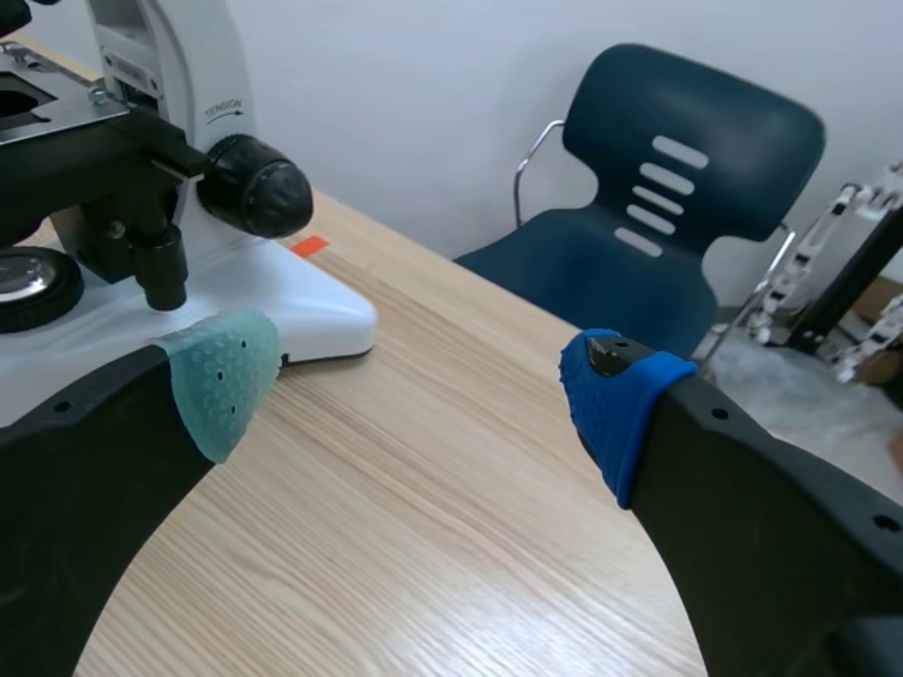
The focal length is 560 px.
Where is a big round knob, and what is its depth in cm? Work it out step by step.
Location: (251, 189)
Edge pixels: (237, 228), (278, 151)
Span in pixels = √((278 - 237)² + (228 - 151)²) = 87 px
Real span ≈ 5.2 cm
Depth = focal length · real span / span in pixels = 560 · 5.2 / 87 = 33.5 cm
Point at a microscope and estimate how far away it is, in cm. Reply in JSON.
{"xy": [120, 140], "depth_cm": 24.7}
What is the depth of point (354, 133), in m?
1.184
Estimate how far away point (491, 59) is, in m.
1.089
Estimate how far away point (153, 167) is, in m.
0.256
